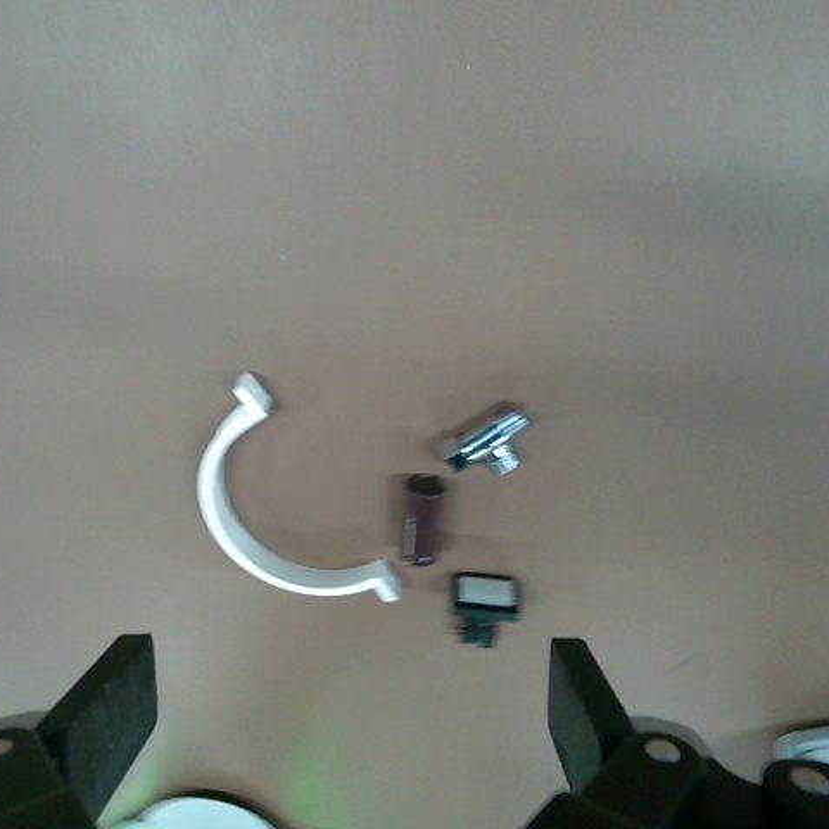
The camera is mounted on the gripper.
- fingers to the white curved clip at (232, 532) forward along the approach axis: 33.2 cm
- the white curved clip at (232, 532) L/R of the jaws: left
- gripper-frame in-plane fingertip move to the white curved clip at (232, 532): left by 11.1 cm, down by 5.0 cm
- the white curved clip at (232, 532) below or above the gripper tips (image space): above
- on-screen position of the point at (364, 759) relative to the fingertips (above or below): below
